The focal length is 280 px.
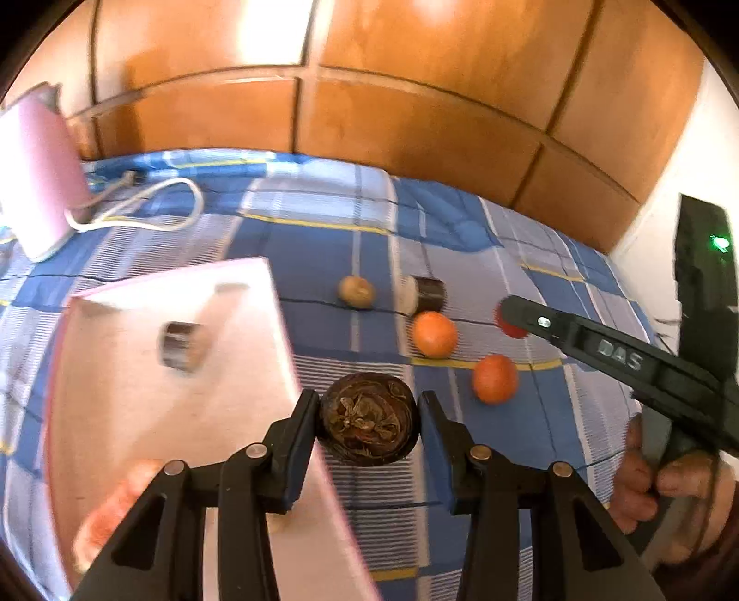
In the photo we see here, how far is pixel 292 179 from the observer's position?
333mm

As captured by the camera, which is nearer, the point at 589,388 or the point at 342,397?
the point at 342,397

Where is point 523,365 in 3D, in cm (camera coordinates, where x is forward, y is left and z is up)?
(24.0, -14.9, -4.1)

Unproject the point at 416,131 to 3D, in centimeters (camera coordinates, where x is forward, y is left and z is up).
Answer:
(34.3, -7.2, 27.8)

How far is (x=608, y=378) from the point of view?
25.3 cm

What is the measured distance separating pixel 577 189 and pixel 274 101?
554 mm

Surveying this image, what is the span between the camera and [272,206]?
0.960ft

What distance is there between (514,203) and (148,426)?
592 mm

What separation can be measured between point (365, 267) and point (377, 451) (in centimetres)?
19.7

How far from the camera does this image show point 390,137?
351mm

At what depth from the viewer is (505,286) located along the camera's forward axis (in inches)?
11.51

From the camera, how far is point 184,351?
0.151 metres

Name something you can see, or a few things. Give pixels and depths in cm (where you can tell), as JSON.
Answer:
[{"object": "shallow pink-rimmed tray", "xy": [259, 296], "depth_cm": 21.8}, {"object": "small tan dull-skinned round fruit", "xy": [356, 292], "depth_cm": 22.8}, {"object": "smooth pink upright appliance", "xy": [35, 171]}, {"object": "dark brown round fruit", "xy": [370, 423], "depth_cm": 10.7}, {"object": "looped white cord", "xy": [199, 202]}]

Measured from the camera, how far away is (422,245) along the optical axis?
0.309m

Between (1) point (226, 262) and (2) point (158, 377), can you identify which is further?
(1) point (226, 262)

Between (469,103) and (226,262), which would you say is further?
(469,103)

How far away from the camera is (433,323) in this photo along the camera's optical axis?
0.211m

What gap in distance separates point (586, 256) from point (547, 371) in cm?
34.8
